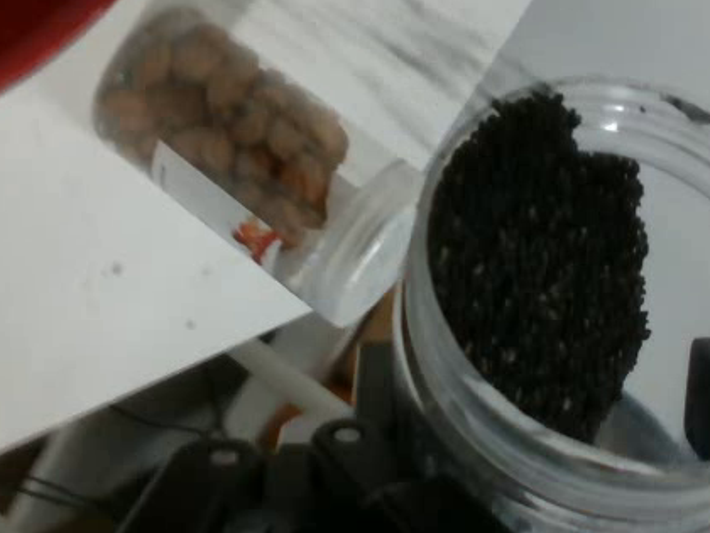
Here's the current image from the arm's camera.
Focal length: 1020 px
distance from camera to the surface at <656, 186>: 7.2 inches
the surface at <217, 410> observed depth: 54.1 inches
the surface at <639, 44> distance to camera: 38.9 inches
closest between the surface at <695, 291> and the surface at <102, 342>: the surface at <695, 291>
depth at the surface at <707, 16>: 36.9 inches
